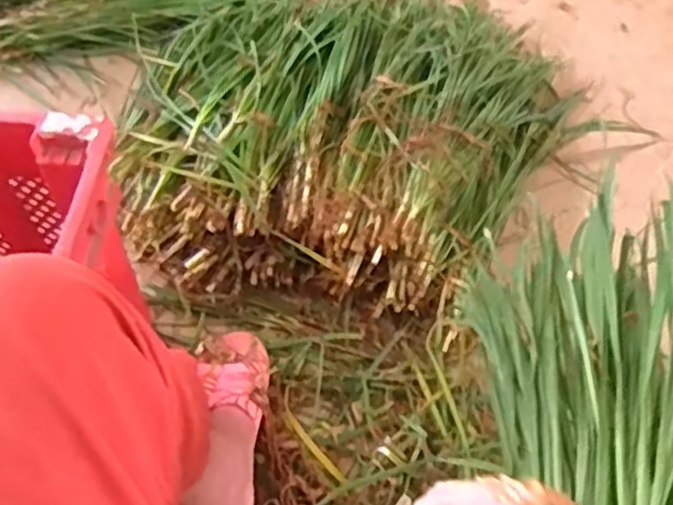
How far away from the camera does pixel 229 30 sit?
122.5 centimetres

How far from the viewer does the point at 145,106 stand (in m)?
1.122

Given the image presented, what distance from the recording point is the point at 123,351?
0.472m

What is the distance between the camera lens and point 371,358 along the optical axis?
909mm

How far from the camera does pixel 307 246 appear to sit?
93.2 centimetres

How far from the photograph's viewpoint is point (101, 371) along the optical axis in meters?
0.452

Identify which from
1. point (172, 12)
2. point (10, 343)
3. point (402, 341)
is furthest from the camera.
point (172, 12)

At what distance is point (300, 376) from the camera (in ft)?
2.956

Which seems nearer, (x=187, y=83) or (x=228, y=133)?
(x=228, y=133)

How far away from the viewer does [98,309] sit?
18.19 inches

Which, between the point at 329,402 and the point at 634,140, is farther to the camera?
the point at 634,140

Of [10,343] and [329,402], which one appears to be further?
[329,402]

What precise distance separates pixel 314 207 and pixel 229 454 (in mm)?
329

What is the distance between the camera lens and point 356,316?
93.9 cm

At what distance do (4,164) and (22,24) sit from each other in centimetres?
53.2

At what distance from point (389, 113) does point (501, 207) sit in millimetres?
202

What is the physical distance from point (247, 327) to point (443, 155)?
341 mm

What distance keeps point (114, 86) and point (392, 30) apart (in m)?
0.456

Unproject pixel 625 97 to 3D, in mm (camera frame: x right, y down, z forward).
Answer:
(450, -242, 1151)

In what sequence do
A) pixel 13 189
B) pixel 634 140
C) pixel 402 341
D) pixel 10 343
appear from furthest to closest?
pixel 634 140 > pixel 402 341 > pixel 13 189 > pixel 10 343

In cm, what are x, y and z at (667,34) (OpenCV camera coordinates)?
(54.5, -35.7, 121.6)

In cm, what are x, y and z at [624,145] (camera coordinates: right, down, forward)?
(42.6, -15.8, 109.0)

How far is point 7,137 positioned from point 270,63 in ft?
1.492
